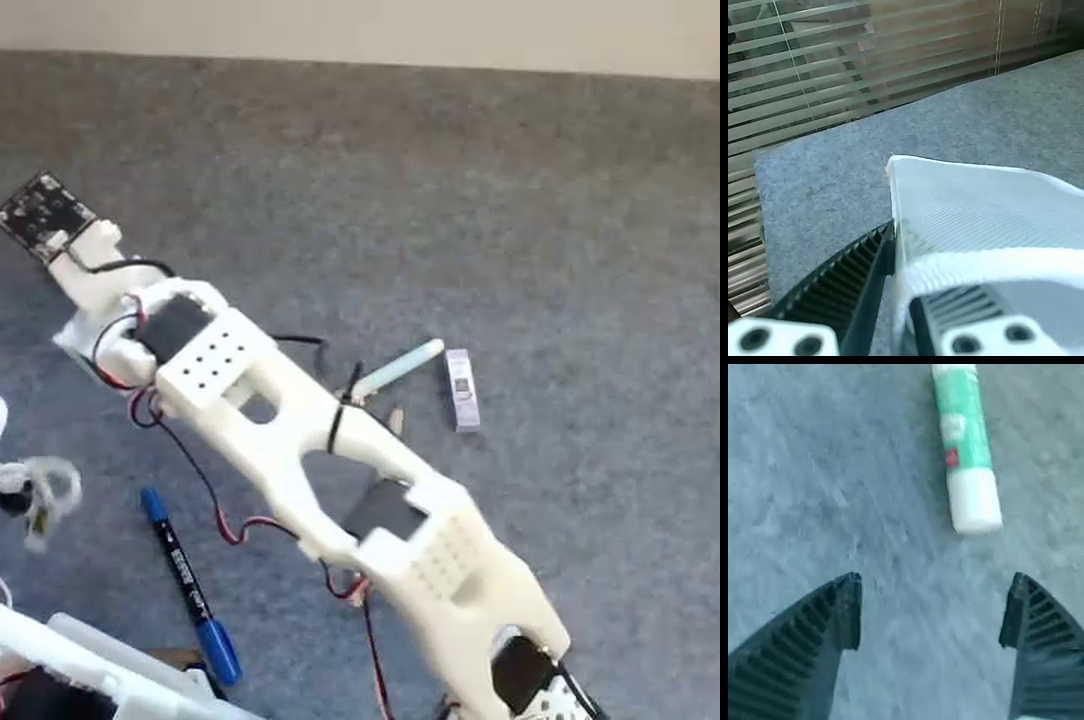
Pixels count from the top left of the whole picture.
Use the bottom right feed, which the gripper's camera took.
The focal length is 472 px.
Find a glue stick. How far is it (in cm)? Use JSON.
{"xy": [967, 439], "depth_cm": 20.2}
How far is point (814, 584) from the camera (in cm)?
19.6
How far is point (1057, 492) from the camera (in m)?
0.21
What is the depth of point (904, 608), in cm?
19.5
